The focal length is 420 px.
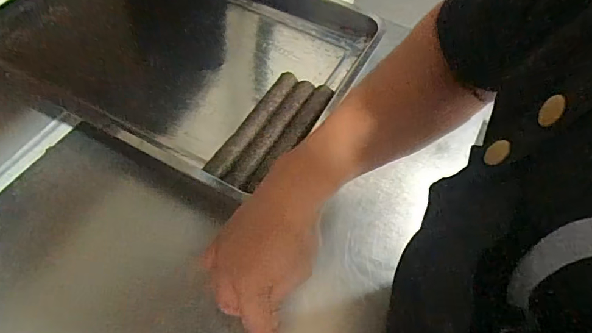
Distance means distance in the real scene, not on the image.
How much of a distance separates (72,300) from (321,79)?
1.429 ft

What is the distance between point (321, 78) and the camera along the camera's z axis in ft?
2.087

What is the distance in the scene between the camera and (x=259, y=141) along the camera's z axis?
0.530 metres

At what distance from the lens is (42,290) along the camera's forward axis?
1.476ft

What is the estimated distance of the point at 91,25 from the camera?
2.266 ft

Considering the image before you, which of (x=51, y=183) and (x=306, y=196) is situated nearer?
(x=306, y=196)

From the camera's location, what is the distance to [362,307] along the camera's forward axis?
45.8 centimetres

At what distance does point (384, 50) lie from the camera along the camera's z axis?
697 millimetres

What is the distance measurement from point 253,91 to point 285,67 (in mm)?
65

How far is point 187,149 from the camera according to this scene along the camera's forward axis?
0.542 metres

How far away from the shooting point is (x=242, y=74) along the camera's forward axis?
63.1 cm

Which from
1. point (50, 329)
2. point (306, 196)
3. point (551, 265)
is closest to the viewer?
point (551, 265)

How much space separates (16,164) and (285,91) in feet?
1.158

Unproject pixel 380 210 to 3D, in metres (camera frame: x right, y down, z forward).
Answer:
(0.105, 0.055, 0.518)

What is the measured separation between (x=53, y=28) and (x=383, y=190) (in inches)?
22.81

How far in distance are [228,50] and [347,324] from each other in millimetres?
435

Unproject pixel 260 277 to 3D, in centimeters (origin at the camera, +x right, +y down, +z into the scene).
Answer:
(-2.8, 8.8, 33.4)

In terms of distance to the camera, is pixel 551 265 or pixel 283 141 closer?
pixel 551 265

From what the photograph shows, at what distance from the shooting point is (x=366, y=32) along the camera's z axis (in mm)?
657

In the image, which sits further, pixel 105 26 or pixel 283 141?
pixel 105 26

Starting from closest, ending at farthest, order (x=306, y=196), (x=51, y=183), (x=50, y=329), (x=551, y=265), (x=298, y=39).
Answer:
(x=551, y=265) < (x=306, y=196) < (x=50, y=329) < (x=51, y=183) < (x=298, y=39)

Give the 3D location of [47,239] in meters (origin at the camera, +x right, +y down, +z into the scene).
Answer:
(-0.286, 0.084, 0.480)

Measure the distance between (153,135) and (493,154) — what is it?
0.444 metres
